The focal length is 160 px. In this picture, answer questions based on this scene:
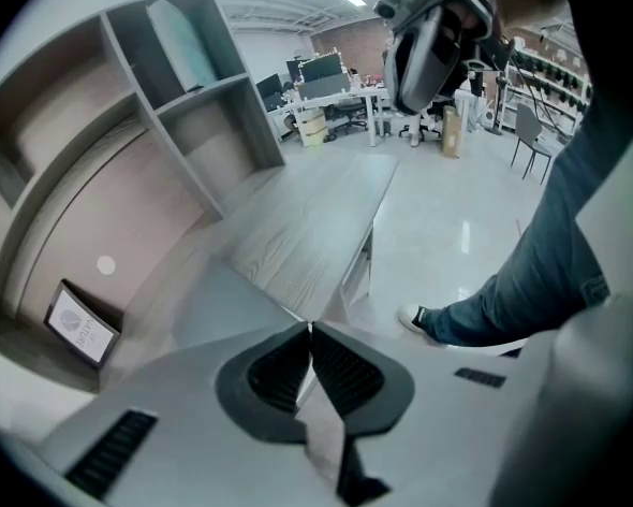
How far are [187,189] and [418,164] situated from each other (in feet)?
6.818

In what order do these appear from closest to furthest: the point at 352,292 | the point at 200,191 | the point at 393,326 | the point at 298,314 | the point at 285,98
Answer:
the point at 298,314 < the point at 200,191 < the point at 352,292 < the point at 393,326 < the point at 285,98

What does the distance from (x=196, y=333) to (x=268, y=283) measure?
5.27 inches

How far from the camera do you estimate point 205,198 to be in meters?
0.314

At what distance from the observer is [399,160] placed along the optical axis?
1.630m

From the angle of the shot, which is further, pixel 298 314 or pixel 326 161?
pixel 326 161

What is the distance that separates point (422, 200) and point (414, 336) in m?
1.077

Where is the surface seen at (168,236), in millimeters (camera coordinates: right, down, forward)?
(-409, -41, 348)

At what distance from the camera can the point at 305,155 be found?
18.54 inches

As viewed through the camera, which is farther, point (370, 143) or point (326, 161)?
point (370, 143)

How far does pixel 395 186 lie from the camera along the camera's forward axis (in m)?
1.375

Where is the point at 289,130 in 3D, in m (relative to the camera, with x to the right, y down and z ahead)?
(-0.606, -2.819, 3.088)

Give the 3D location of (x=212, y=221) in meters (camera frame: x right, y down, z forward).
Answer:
(-0.268, -0.080, 0.366)

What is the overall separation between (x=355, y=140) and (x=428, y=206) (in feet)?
6.212

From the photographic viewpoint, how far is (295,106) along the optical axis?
1958mm

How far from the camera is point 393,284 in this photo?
2.902ft

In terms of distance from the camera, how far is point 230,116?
0.359 metres

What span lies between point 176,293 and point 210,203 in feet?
0.694

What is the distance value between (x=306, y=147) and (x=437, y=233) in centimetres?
257.0

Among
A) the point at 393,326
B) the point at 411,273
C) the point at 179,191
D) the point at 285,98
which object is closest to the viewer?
the point at 179,191

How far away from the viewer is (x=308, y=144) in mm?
2530

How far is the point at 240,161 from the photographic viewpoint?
17.78 inches

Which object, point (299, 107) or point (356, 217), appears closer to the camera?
point (356, 217)
